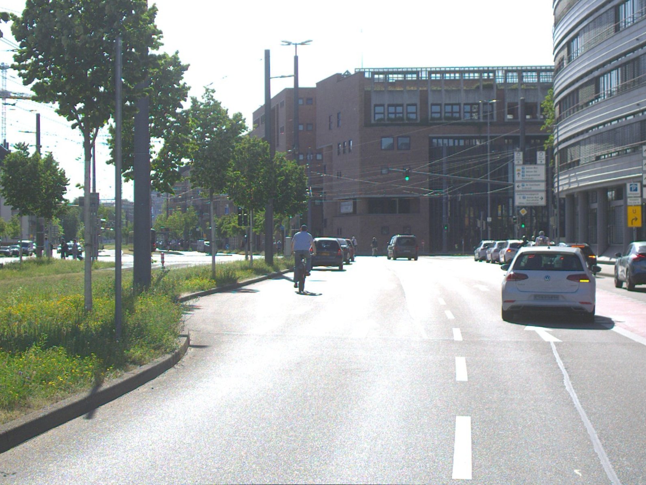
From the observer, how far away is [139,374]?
526 inches

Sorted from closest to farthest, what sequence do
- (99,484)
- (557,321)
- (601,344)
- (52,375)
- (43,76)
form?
(99,484) < (52,375) < (601,344) < (43,76) < (557,321)

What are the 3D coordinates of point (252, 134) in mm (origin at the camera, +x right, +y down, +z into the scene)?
(-2336, -3555, 46018)

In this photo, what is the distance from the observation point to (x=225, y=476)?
8.52 meters

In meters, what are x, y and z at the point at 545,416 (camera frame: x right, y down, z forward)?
(1.88, 1.46, 11.74)

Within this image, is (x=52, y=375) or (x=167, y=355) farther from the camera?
(x=167, y=355)

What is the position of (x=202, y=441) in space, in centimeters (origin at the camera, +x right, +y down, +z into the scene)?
(-86, 140, 981)

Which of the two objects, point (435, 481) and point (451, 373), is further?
point (451, 373)

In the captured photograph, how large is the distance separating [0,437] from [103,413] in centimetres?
234

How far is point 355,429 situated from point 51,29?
498 inches

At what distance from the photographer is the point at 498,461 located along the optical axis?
30.6ft

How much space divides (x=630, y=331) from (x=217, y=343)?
8183 millimetres

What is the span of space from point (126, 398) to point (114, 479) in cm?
399

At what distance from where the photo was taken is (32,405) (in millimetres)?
10664

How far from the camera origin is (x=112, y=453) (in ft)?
30.3

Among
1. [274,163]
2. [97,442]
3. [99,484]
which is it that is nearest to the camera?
[99,484]

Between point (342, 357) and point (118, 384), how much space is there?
4.61m

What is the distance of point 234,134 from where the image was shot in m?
44.8

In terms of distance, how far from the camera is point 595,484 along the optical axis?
8565mm

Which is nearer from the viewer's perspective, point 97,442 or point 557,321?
point 97,442

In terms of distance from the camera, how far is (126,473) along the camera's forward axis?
8519mm

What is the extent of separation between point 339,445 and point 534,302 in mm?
16125

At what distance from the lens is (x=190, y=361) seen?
52.7 ft
